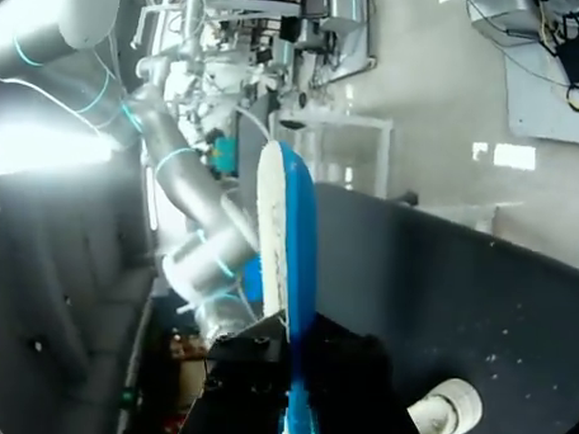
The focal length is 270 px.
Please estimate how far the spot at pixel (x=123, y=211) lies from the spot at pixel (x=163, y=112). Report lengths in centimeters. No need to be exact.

464 centimetres

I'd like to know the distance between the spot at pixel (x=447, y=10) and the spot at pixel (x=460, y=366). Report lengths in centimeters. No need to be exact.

138 centimetres

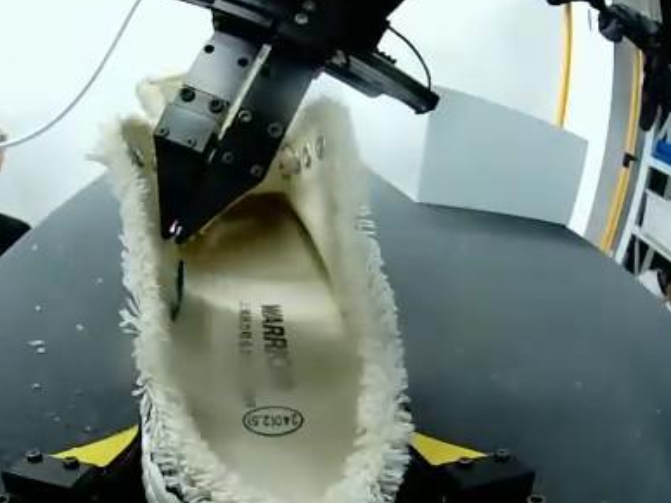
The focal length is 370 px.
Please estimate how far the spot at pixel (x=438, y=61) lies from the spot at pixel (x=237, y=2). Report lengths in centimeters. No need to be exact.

164 centimetres

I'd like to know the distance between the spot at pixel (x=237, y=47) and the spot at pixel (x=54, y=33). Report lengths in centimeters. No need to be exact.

158 centimetres

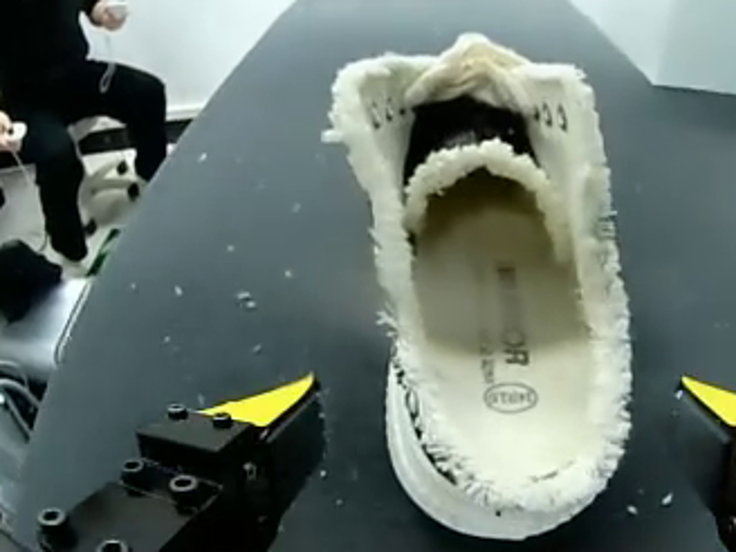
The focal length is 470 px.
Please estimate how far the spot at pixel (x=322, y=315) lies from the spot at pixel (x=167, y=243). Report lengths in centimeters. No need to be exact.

11 centimetres

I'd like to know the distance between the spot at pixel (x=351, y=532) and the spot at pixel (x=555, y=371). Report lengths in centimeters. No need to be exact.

9 centimetres

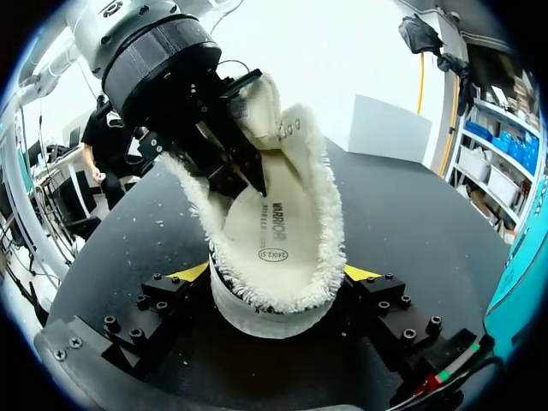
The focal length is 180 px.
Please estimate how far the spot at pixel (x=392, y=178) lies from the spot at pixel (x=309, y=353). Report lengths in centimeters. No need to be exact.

31 centimetres

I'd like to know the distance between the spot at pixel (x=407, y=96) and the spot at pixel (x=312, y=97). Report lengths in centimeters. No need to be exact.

107 centimetres

